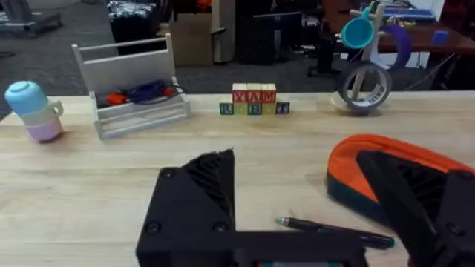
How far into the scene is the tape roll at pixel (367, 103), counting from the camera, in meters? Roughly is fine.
~0.57 m.

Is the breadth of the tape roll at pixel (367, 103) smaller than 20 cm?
Yes.

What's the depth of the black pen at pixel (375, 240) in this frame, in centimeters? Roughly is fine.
~33 cm.

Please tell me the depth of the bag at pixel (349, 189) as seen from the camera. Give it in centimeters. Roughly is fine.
~37 cm.

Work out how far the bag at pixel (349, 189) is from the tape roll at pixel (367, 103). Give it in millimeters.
~272 mm.

